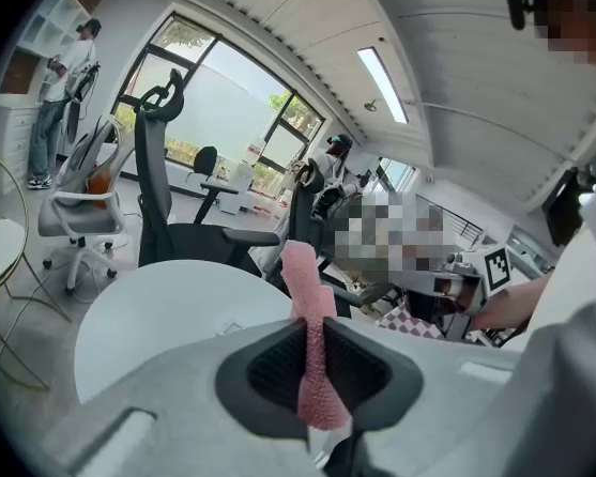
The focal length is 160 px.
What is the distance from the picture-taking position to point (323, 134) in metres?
3.156

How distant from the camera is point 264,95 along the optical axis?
2.436 m

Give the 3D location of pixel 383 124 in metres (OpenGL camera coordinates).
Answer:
(1.655, 2.299, -2.551)

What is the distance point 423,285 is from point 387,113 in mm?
3363

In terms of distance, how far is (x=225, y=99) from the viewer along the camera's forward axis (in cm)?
217.9

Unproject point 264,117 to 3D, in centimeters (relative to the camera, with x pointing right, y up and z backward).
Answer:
(-67.9, 232.6, -267.1)

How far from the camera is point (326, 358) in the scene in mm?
93

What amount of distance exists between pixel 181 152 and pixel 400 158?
423.4 centimetres

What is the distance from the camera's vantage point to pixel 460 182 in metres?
1.875

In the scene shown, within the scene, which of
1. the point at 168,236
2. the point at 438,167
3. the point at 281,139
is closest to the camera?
the point at 168,236

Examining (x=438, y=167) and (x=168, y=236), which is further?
(x=438, y=167)

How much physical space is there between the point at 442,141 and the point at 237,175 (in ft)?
11.131

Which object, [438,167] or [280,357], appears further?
[438,167]

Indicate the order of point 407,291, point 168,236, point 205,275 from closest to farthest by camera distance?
point 407,291, point 205,275, point 168,236

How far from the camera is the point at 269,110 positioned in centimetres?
263.7

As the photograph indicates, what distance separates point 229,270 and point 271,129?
10.757 ft

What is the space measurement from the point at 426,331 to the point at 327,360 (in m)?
1.430

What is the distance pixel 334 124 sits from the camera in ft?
10.275

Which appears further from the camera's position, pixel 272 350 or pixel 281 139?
pixel 281 139

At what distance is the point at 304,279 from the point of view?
108 mm

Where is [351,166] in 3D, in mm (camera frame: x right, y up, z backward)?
(1343, 1865, -3780)

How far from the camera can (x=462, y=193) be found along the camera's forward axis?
3831 millimetres

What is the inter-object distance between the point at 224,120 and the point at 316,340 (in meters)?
3.398
